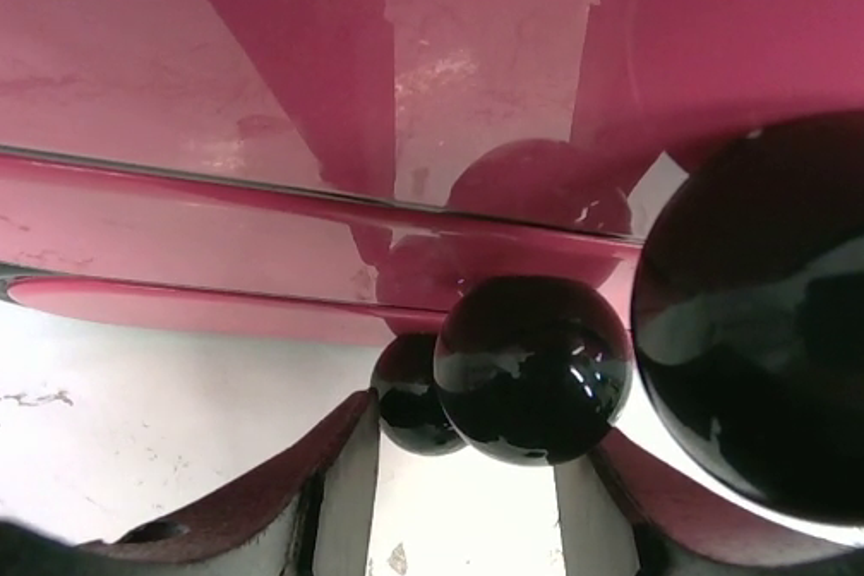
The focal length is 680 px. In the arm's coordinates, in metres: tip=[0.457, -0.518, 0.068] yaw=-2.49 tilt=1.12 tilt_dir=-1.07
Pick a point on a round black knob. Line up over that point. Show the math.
Round black knob: at (534, 369)
Going straight down, the gripper lands at: (465, 403)
Error right in the image ≈ -0.006 m (measured in the arm's xy plane; from this camera angle, the point appears right of the landing spot)
Error up in the image ≈ 0.000 m
Image right, in the arm's axes = (cos(yaw), sin(yaw)) = (cos(-2.49), sin(-2.49)) = (-0.795, -0.606)
Image up, in the arm's axes = (-sin(yaw), cos(yaw)) = (0.606, -0.795)
Move = error right * image right + error up * image up = -0.006 * (-0.795, -0.606) + 0.000 * (0.606, -0.795) = (0.005, 0.004) m
Goal = tip + move = (0.457, -0.518) + (0.005, 0.004) = (0.462, -0.514) m
Length of the move = sqrt(0.005^2 + 0.004^2) = 0.006 m
Lined up to begin with (within 0.02 m)? 0.006 < 0.02, so yes
